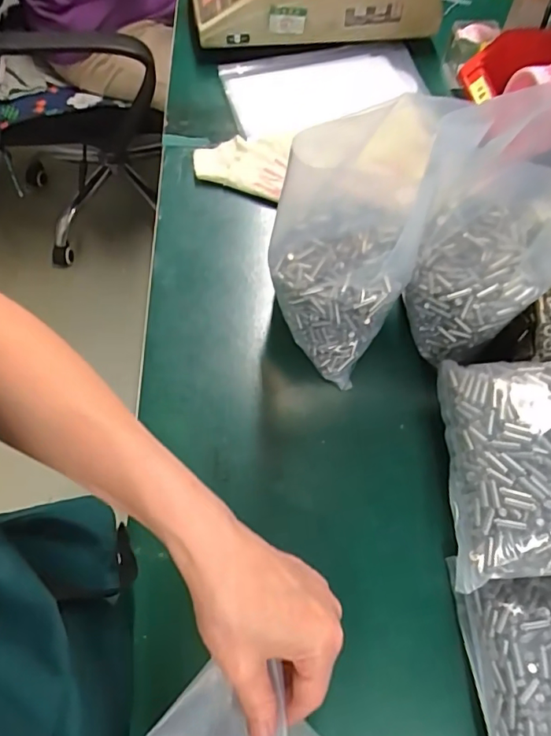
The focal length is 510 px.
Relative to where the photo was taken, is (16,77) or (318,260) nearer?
(318,260)

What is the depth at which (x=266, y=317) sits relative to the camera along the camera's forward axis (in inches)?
20.53

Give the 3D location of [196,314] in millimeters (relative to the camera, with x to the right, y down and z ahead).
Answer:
(-80, -54, 510)

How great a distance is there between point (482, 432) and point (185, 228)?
0.373m

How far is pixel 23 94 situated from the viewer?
1.031 m

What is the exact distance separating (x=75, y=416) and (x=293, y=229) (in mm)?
276

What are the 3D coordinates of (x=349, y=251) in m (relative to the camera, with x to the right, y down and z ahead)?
(0.065, -0.102, 0.444)

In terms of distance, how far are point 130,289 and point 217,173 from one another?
88.7 cm

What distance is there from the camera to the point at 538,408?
377 millimetres

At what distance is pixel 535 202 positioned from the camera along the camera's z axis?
0.466 m

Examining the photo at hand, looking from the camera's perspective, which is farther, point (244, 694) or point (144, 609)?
point (144, 609)

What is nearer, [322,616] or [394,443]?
[322,616]

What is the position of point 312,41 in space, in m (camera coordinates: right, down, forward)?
(0.050, -0.433, 0.671)

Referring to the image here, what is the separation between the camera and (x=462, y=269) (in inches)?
17.14

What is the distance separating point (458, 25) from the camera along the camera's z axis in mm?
639

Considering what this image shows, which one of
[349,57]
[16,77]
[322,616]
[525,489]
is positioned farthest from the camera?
[16,77]

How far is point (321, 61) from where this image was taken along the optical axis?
673mm

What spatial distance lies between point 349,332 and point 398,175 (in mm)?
141

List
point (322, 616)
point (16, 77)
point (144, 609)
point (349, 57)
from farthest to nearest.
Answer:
point (16, 77) → point (349, 57) → point (144, 609) → point (322, 616)

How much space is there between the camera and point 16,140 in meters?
1.068

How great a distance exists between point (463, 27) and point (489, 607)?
659 mm

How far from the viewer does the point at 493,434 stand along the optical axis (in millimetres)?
382

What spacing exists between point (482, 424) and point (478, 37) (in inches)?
20.66
